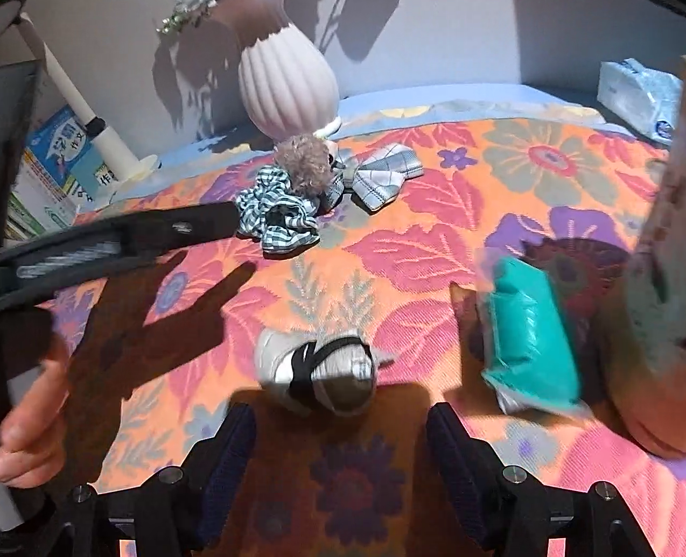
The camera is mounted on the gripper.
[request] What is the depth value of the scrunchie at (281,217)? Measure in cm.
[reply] 19.8 centimeters.
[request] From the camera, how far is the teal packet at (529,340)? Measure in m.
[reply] 0.093 meters.
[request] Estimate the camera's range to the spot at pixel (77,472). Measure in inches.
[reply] 5.7 inches.
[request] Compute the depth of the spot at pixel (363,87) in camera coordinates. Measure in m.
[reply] 0.375 meters.
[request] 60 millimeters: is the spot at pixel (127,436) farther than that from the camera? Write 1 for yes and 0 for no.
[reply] 1
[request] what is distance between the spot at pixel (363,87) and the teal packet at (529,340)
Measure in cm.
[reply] 38.7 centimeters.
